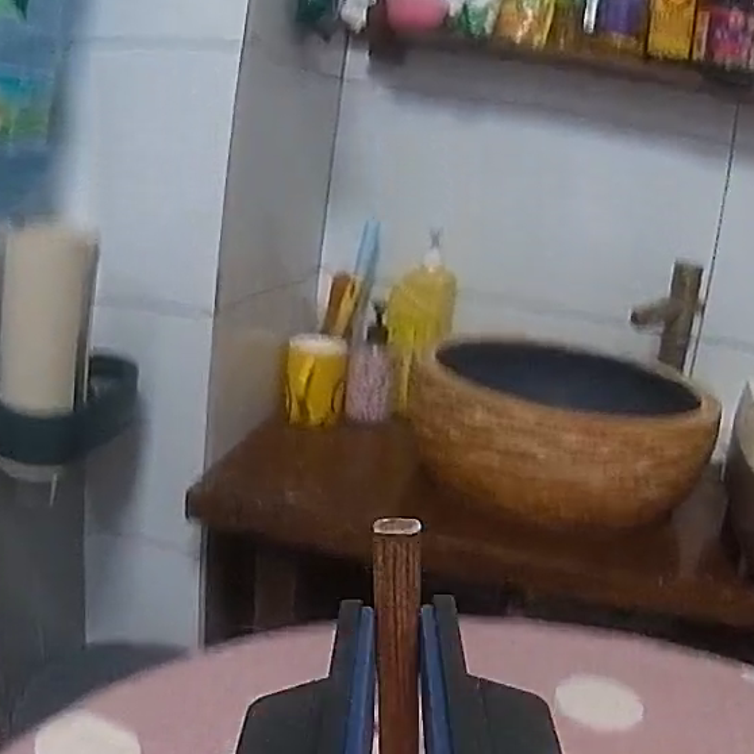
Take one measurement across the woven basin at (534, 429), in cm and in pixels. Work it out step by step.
Real size ≈ 34.1 cm
Edges: (410, 406), (706, 465)
Apparent size = √((706 - 410)² + (465 - 406)²) = 302 px
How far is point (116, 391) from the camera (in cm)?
82.8
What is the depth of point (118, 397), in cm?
83.0
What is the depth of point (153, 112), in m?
0.846
